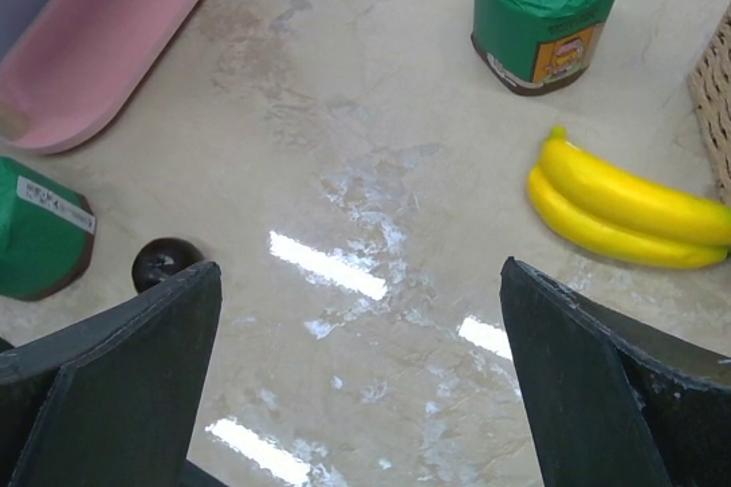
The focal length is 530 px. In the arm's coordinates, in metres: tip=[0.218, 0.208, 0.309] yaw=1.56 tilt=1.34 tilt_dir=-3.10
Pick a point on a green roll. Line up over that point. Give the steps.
Green roll: pixel (8, 232)
Spot straight below the gripper: (444, 397)
Error right in the image ≈ -0.336 m
Error up in the image ≈ 0.120 m
Image right, in the arm's axes = (cos(yaw), sin(yaw)) = (cos(1.56), sin(1.56)) = (0.011, 1.000)
Image up, in the arm's axes = (-sin(yaw), cos(yaw)) = (-1.000, 0.011)
Move = error right * image right + error up * image up = -0.336 * (0.011, 1.000) + 0.120 * (-1.000, 0.011) = (-0.124, -0.335) m
New position = tip + move = (0.218, 0.208) + (-0.124, -0.335) = (0.094, -0.127) m
Length of the move = sqrt((-0.124)^2 + (-0.335)^2) = 0.357 m
Lined up to begin with (within 0.02 m)? 0.357 >= 0.02, so no
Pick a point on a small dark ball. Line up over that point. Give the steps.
Small dark ball: pixel (162, 256)
Spot straight below the gripper: (444, 397)
Error right in the image ≈ -0.223 m
Error up in the image ≈ 0.110 m
Image right, in the arm's axes = (cos(yaw), sin(yaw)) = (cos(1.56), sin(1.56)) = (0.011, 1.000)
Image up, in the arm's axes = (-sin(yaw), cos(yaw)) = (-1.000, 0.011)
Move = error right * image right + error up * image up = -0.223 * (0.011, 1.000) + 0.110 * (-1.000, 0.011) = (-0.112, -0.222) m
New position = tip + move = (0.218, 0.208) + (-0.112, -0.222) = (0.106, -0.014) m
Length of the move = sqrt((-0.112)^2 + (-0.222)^2) = 0.249 m
Lined up to begin with (within 0.02 m)? 0.249 >= 0.02, so no
